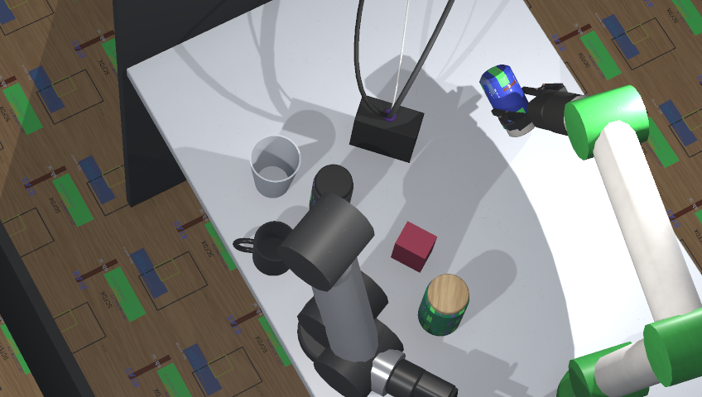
Input: is the camera less than 4.9ft away from the block seen at (413, 246)
Return a boolean.
Output: False
Input: Give the depth of the cup seen at (274, 165) relative to the camera. Roughly is fine.
Output: ~12ft
Input: Is the jar seen at (444, 304) nearer than 7.2ft to the camera or not? Return a boolean.
Output: False
